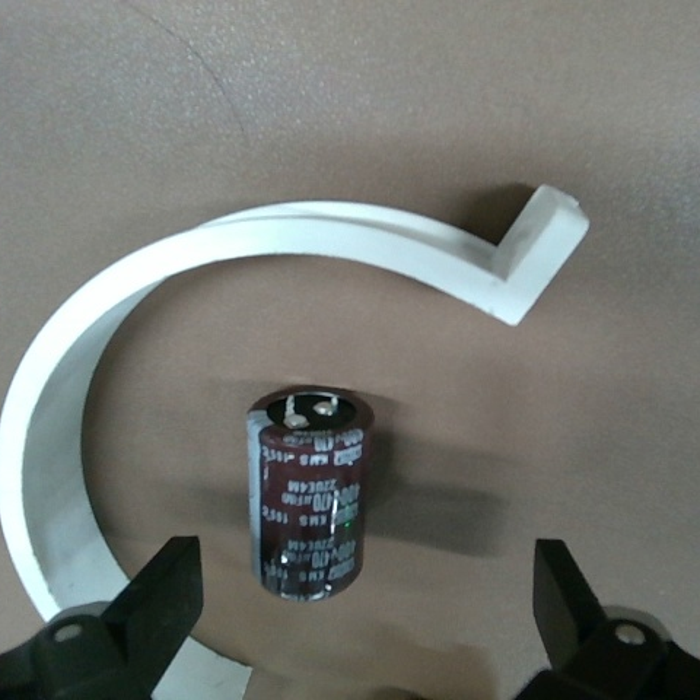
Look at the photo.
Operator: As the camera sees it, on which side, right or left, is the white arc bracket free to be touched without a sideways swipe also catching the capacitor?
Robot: left
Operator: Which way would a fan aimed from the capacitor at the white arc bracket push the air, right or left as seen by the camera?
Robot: left
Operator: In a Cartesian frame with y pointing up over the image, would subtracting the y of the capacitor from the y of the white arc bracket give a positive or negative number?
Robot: negative
